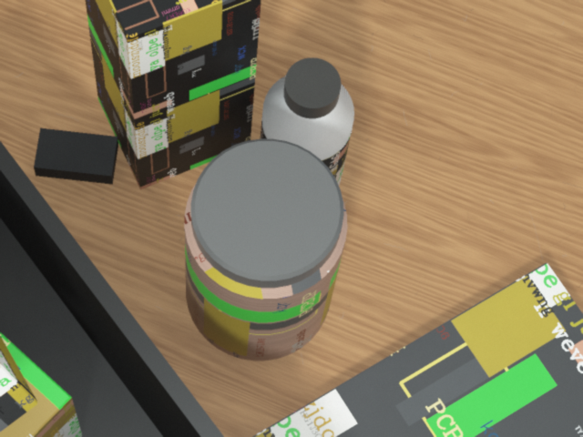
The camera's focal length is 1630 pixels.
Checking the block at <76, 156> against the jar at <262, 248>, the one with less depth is the jar.
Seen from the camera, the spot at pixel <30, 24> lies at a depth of 1001 millimetres.
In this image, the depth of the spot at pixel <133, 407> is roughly 914 millimetres.
